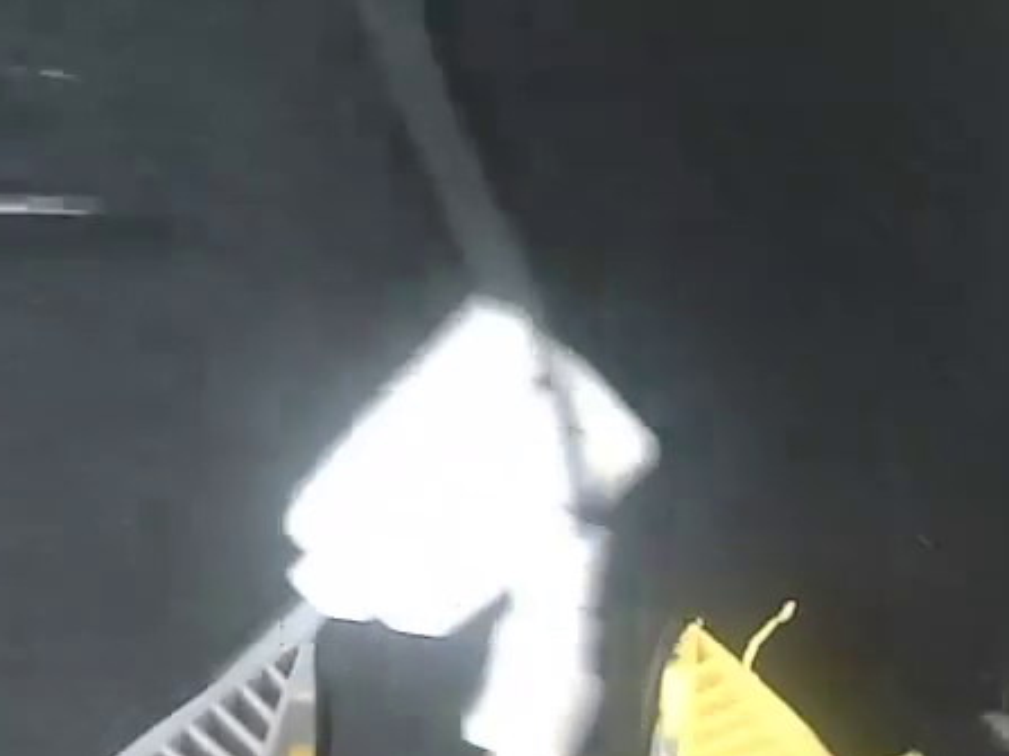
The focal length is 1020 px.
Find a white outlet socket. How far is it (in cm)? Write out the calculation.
Location: (457, 497)
Edge pixels: (422, 635), (632, 417)
Size in the image = sqrt((632 - 422)^2 + (635 - 417)^2) = 303 px
Real size ≈ 5.0 cm
Distance = focal length * real size / size in the image = 1020 * 5.0 / 303 = 16.8 cm
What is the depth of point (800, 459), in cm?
17.3
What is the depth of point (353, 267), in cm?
16.3
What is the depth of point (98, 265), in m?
0.16
